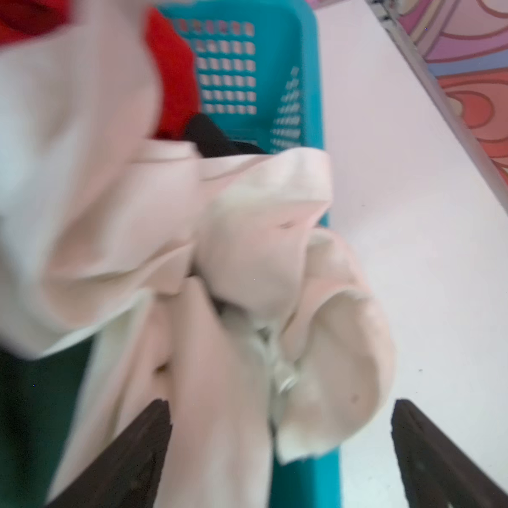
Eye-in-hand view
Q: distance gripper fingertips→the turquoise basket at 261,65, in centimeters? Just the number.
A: 26.1
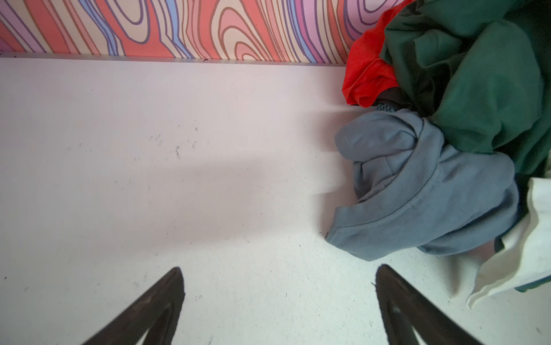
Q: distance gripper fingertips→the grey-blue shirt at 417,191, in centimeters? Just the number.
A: 19.5
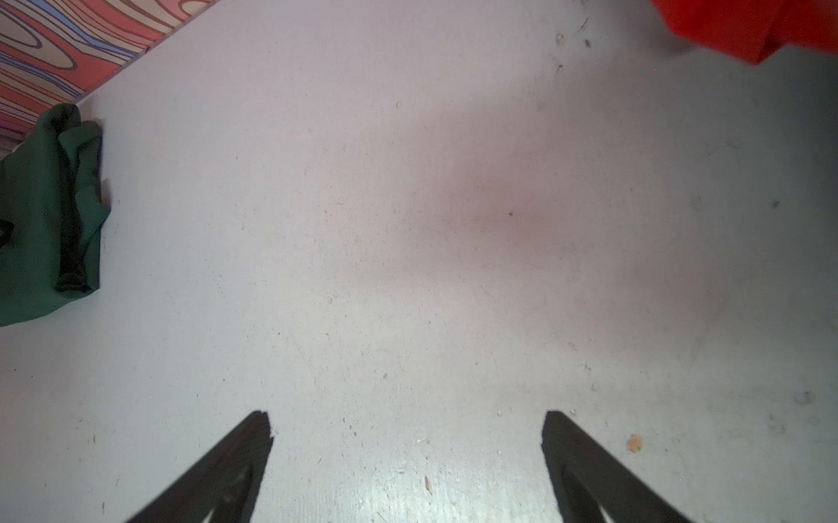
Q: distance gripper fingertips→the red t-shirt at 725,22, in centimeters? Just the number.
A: 16.5
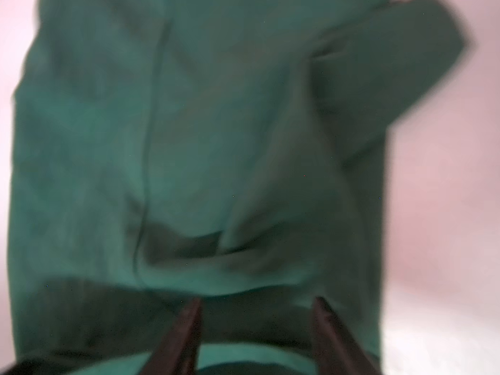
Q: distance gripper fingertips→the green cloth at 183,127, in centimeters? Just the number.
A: 9.2
